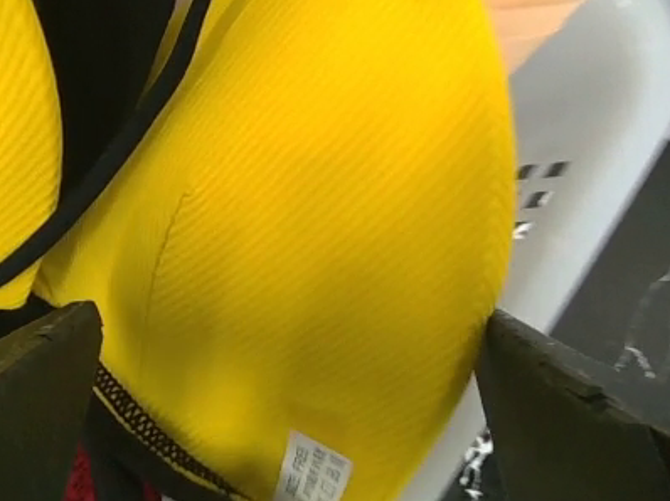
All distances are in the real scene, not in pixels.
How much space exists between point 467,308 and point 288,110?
52 millimetres

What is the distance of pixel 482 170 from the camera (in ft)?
0.41

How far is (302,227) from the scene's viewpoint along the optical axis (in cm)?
13.2

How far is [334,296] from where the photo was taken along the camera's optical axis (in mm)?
132

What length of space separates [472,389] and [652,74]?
0.316 ft

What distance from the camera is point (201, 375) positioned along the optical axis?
14.8cm

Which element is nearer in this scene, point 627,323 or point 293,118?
point 293,118

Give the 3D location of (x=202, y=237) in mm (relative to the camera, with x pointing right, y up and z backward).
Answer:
(-28, 3, -137)

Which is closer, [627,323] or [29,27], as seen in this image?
[29,27]

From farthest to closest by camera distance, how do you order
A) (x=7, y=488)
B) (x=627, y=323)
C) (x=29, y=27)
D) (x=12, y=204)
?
(x=627, y=323) > (x=12, y=204) > (x=29, y=27) > (x=7, y=488)

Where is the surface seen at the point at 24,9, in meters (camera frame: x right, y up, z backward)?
(-0.058, 0.045, -0.117)

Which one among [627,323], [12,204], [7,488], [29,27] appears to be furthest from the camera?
[627,323]

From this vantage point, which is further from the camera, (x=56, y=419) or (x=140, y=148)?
(x=140, y=148)

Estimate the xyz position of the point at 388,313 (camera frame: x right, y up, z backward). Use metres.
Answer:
(0.010, -0.012, -0.130)

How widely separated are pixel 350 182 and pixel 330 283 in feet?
0.07

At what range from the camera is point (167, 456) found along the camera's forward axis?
156 mm

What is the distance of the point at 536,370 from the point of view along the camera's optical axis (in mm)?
111

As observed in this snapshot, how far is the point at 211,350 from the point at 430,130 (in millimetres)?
67

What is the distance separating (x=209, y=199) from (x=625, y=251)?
213mm

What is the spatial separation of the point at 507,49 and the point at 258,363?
9.1 centimetres

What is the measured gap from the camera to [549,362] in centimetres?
11.0

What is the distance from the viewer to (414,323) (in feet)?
0.42

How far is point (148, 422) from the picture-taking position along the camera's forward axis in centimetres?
15.9
